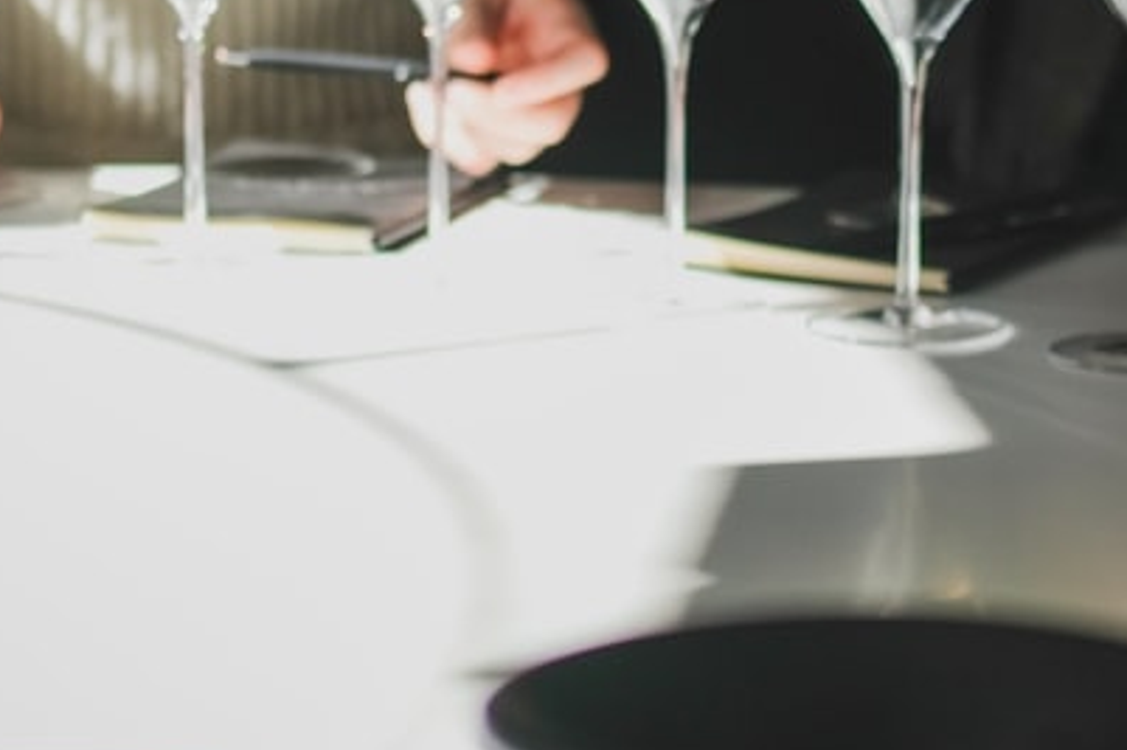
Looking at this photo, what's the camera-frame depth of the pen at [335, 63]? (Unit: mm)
2233 mm
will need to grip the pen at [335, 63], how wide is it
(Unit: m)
0.010 m
